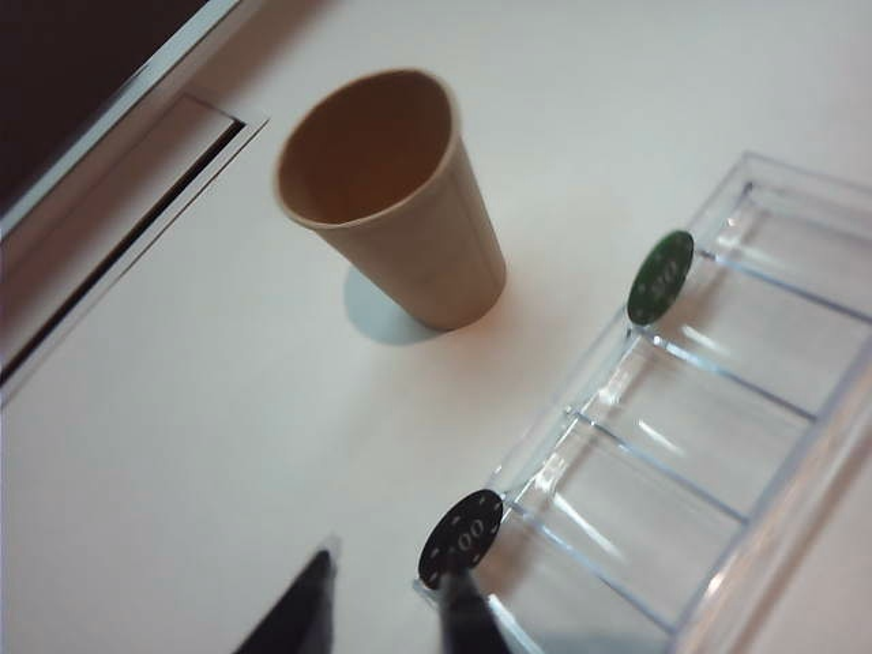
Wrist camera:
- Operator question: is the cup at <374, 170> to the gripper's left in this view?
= yep
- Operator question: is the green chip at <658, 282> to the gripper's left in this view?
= nope
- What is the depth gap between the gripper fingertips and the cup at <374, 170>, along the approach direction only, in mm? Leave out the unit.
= 191
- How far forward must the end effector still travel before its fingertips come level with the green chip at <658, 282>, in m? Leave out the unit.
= 0.144
